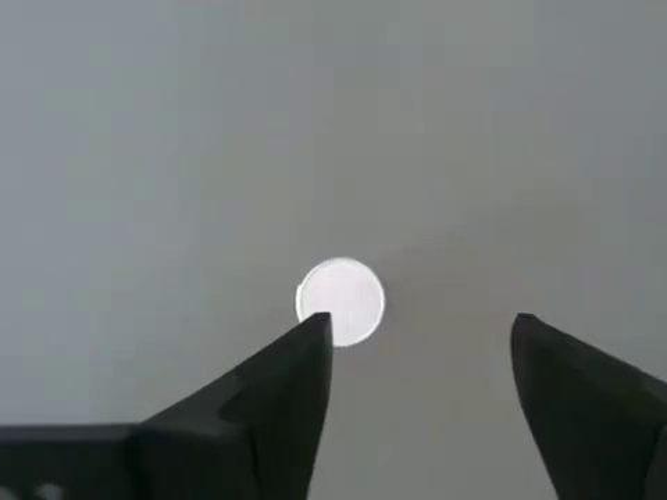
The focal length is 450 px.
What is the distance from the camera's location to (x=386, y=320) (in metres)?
0.204

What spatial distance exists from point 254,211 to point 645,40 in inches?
7.95

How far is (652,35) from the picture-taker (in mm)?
199

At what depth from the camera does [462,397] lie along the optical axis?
0.199m

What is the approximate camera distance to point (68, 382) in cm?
21.4

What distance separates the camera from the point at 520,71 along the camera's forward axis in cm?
20.3

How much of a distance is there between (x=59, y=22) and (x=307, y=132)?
0.411 feet

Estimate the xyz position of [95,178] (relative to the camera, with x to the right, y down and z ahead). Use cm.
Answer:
(-10.8, -3.3, 21.7)

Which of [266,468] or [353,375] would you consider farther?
[353,375]

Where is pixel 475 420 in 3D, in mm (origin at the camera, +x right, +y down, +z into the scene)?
(65, 78, 198)

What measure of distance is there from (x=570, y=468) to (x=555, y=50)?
195mm

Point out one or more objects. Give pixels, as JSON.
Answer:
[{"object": "cap", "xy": [341, 300]}]

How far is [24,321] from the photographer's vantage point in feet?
0.710

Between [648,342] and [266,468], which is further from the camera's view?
[648,342]

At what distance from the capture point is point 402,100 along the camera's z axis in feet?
0.680

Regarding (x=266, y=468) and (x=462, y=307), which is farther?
(x=462, y=307)

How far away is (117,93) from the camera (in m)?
0.218

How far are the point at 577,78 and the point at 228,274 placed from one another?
0.613ft
